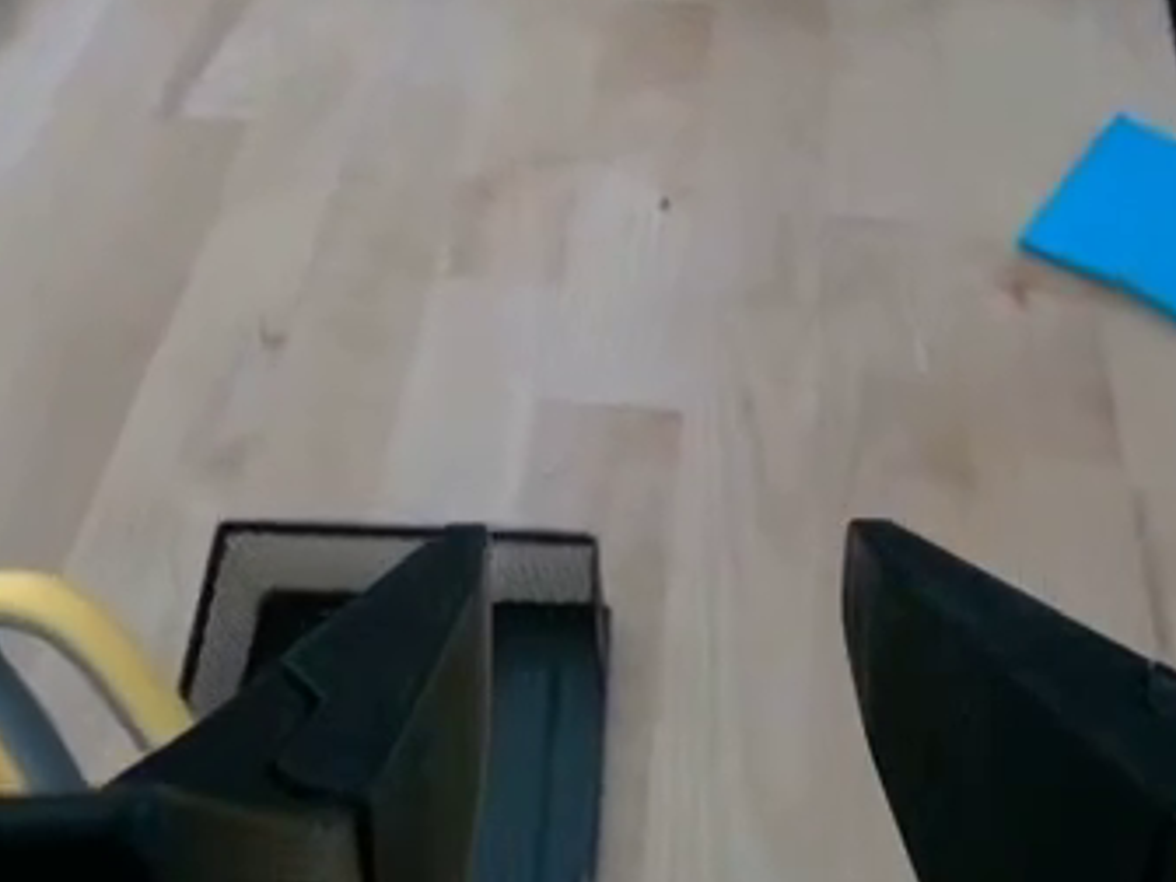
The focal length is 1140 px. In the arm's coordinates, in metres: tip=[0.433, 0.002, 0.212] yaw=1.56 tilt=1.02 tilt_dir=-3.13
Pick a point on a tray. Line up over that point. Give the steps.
Tray: pixel (551, 684)
Where the gripper would land: below the picture
Error right in the picture: about -0.022 m
Error up in the picture: about 0.076 m
Picture right, in the arm's axes = (cos(yaw), sin(yaw)) = (cos(1.56), sin(1.56)) = (0.011, 1.000)
Picture up, in the arm's axes = (-sin(yaw), cos(yaw)) = (-1.000, 0.011)
Move = error right * picture right + error up * picture up = -0.022 * (0.011, 1.000) + 0.076 * (-1.000, 0.011) = (-0.076, -0.021) m
Goal = tip + move = (0.433, 0.002) + (-0.076, -0.021) = (0.357, -0.019) m
Distance to move = sqrt((-0.076)^2 + (-0.021)^2) = 0.079 m
Lined up before moving (within 0.02 m)? 0.079 >= 0.02, so no
